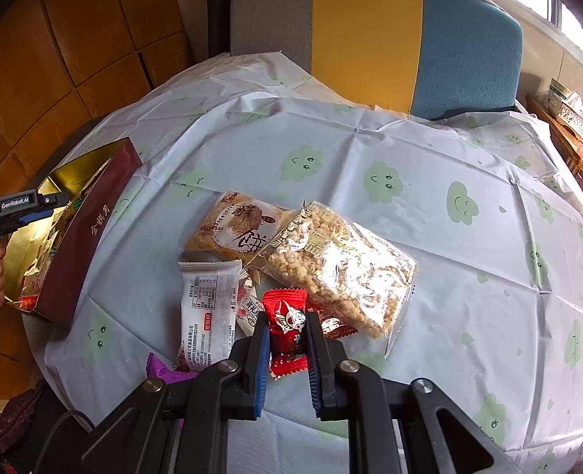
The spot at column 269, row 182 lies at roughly 25.9 cm from the camera.
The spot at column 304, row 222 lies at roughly 18.3 cm from the camera.
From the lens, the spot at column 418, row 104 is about 67.7 cm away.
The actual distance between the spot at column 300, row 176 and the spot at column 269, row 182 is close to 3.4 cm.
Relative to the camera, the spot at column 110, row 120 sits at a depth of 52.2 cm.
